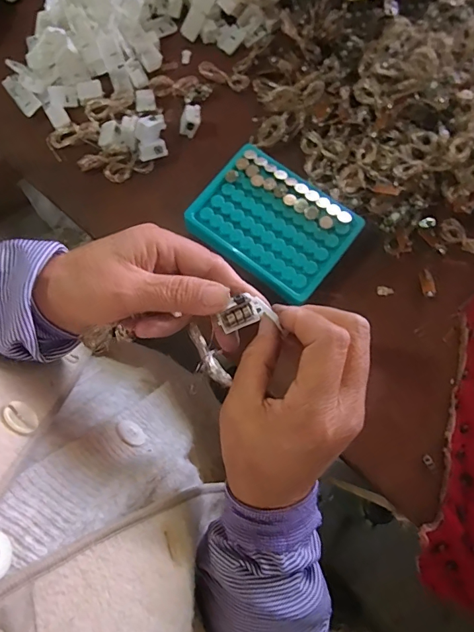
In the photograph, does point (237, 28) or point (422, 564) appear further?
point (237, 28)

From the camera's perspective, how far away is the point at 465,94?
389 mm

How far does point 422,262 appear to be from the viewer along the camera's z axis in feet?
1.333

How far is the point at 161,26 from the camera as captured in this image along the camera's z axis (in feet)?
1.560

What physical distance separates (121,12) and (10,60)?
5.13 inches

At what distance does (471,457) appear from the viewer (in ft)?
1.149

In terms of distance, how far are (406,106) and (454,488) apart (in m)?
0.340

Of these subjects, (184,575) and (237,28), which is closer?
(184,575)

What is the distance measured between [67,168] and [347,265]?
0.972 ft

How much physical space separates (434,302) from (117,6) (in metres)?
0.423

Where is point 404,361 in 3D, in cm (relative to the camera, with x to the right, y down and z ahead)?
(15.0, 4.3, 38.3)

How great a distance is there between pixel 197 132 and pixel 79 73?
0.141 metres

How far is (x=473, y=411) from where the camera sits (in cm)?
36.2

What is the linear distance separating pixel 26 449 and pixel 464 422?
0.341m

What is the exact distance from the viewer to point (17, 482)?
0.218 meters

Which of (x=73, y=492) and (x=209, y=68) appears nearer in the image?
(x=73, y=492)

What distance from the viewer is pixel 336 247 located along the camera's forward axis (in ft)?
1.228

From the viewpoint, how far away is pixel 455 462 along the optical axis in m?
0.350

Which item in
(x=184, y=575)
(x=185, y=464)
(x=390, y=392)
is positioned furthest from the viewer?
(x=390, y=392)

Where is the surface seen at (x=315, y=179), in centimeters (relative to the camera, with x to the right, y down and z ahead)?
(7.2, -12.7, 40.6)

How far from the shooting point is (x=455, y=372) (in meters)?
0.375

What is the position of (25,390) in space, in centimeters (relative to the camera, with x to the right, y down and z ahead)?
(-13.9, 5.0, 25.9)

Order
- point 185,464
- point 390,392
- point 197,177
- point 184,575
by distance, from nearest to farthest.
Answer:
point 184,575, point 185,464, point 390,392, point 197,177
